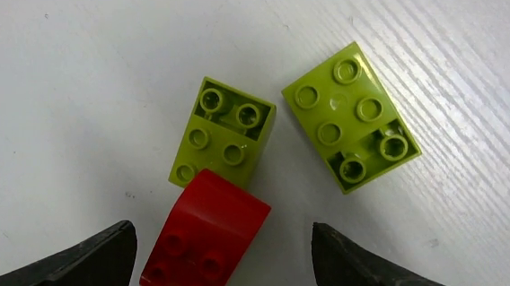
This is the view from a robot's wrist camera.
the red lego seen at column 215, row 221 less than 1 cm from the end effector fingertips No
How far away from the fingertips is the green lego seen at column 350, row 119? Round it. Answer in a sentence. The separation between the fingertips and the green lego seen at column 350, row 119 measures 7 cm.
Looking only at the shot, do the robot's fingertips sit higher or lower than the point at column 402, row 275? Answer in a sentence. In the shot, the robot's fingertips appear higher than the point at column 402, row 275.
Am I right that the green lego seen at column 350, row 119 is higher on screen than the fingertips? Yes.
